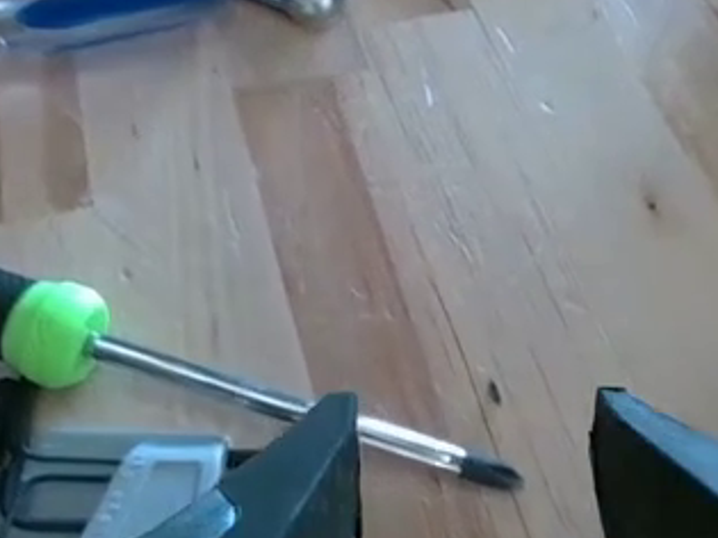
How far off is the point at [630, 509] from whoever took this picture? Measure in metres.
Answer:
I'd say 0.086 metres.
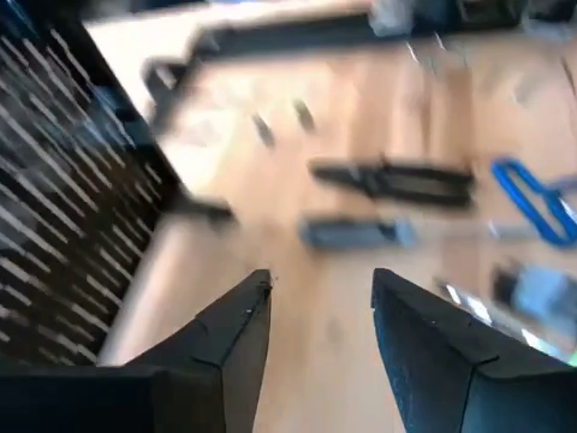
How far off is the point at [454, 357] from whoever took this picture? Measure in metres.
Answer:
I'd say 0.063 metres.
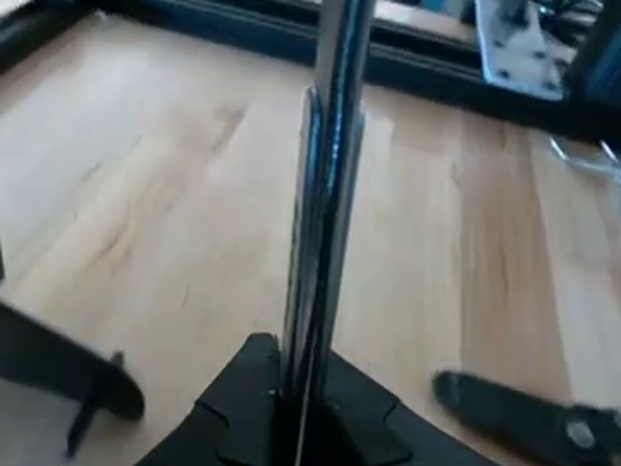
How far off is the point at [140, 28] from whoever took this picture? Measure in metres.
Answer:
I'd say 0.400 metres.
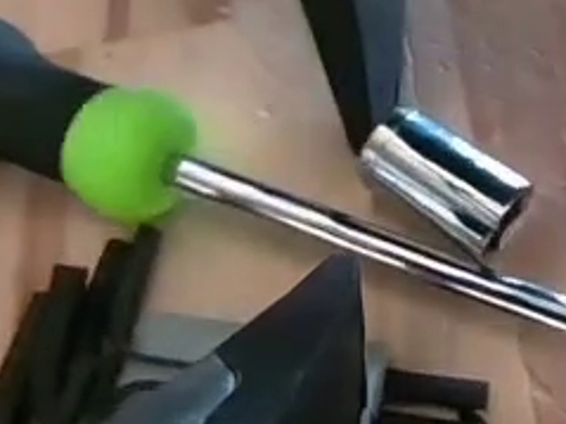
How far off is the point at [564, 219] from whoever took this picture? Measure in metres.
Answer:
I'd say 0.128 metres.
